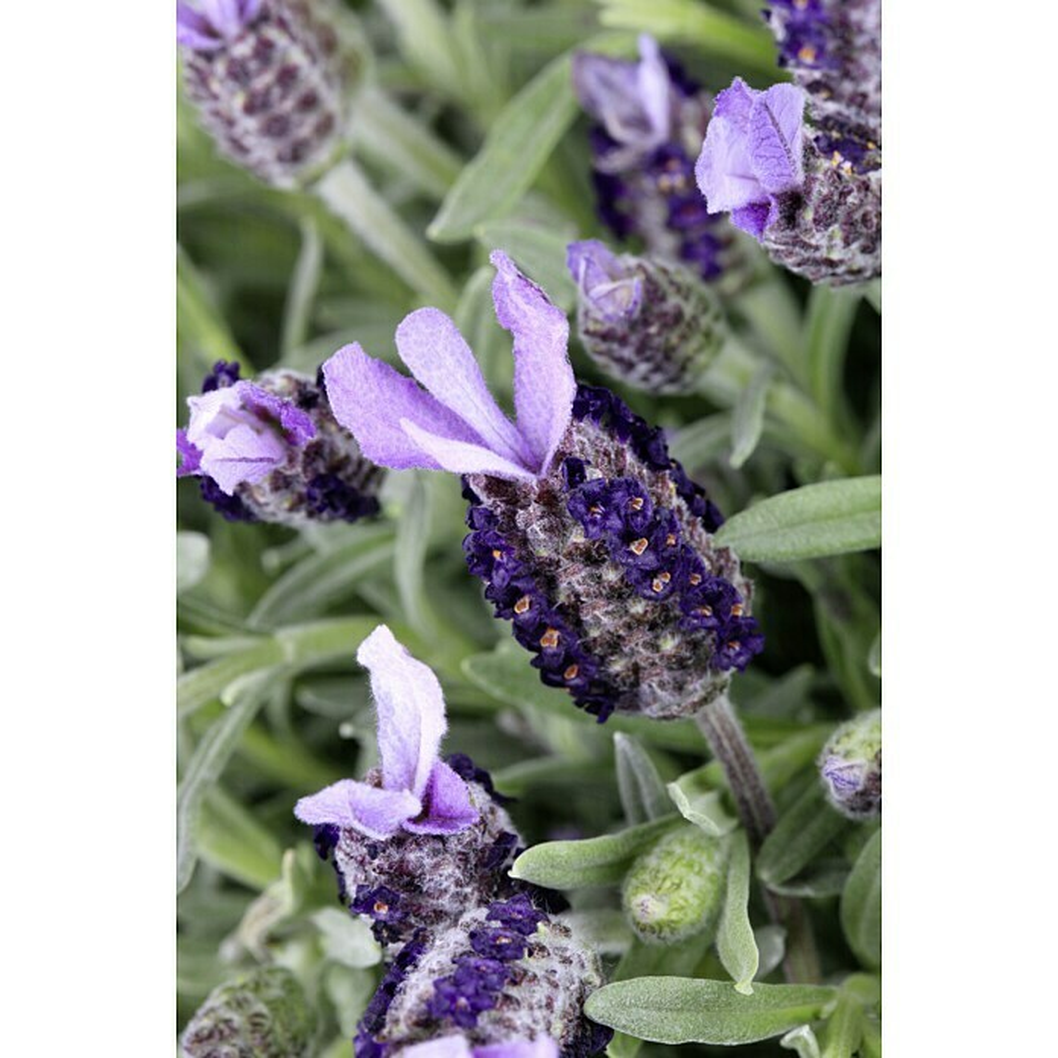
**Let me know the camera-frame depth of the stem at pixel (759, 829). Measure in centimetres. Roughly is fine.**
20 cm

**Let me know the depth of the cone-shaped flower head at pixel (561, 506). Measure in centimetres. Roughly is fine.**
17 cm

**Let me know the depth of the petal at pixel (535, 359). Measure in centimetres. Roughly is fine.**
17 cm

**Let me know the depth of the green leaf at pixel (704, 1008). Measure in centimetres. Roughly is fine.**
18 cm

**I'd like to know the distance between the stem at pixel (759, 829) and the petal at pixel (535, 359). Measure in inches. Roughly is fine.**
2 in

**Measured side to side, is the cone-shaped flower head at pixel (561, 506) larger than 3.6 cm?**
no

